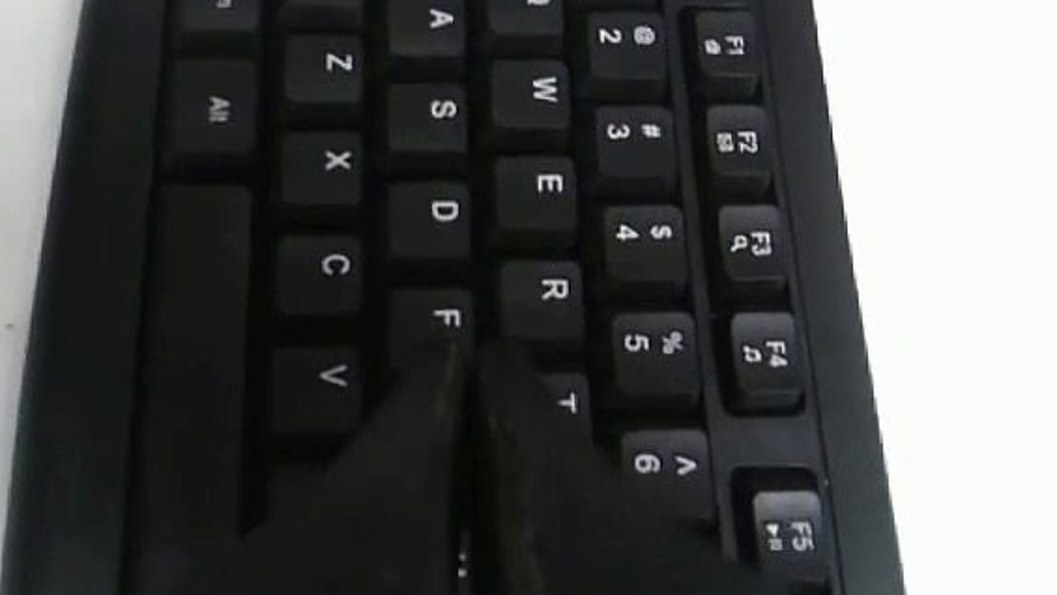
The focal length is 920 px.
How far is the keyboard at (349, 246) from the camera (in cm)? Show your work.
True size: about 14.2 cm
Endpoints: (43, 251), (845, 239)
Size in pixels = sqrt((845 - 43)^2 + (251 - 239)^2) = 802 px
Depth = focal length * true size / size in pixels = 920 * 14.2 / 802 = 16.3 cm
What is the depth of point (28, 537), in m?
0.148
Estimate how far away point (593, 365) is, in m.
0.156
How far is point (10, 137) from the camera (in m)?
0.181
